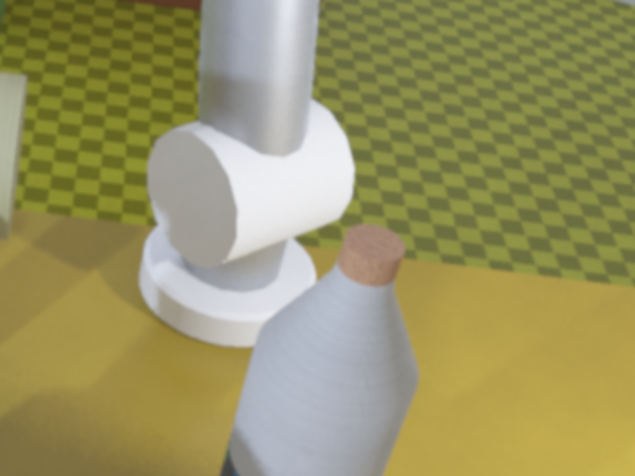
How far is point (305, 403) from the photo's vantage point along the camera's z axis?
653mm

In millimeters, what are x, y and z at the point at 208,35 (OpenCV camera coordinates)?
(-79, -147, 934)

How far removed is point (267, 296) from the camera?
1031 millimetres

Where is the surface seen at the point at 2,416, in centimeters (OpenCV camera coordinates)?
(-22.8, 13.0, 90.8)

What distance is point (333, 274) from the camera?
2.141ft

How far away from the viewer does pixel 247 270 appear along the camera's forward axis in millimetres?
1014

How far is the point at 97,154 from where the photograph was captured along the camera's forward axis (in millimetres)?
2304

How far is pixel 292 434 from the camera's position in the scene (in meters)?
0.667

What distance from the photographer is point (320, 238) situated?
7.381 ft

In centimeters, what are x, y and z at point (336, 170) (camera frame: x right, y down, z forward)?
(1.4, -5.2, 99.9)

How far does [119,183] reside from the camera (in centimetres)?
224.8

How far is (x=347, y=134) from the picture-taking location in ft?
8.338
